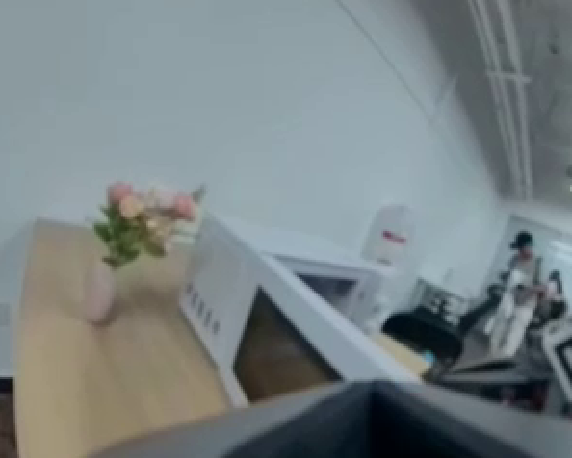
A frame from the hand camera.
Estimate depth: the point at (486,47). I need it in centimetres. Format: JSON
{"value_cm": 172.9}

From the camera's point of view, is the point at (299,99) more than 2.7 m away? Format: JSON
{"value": false}

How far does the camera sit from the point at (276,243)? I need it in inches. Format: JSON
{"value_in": 23.2}

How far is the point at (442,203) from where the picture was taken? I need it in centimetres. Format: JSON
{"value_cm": 289.9}

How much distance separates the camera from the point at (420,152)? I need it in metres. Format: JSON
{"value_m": 2.296}

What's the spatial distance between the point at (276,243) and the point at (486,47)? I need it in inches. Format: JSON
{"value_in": 96.2}

